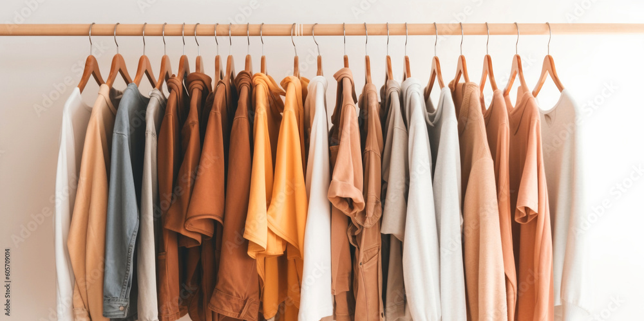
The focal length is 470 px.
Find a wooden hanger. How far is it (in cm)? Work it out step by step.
Location: (435, 69)
Edges: (426, 100), (435, 22)
Apparent size = sqrt((435 - 426)^2 + (100 - 22)^2) = 79 px
True size: about 22.5 cm
Distance from the camera = focal length * true size / apparent size = 470 * 22.5 / 79 = 133.9 cm
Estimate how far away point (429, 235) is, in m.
1.144
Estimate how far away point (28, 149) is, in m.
1.720
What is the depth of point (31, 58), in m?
1.741
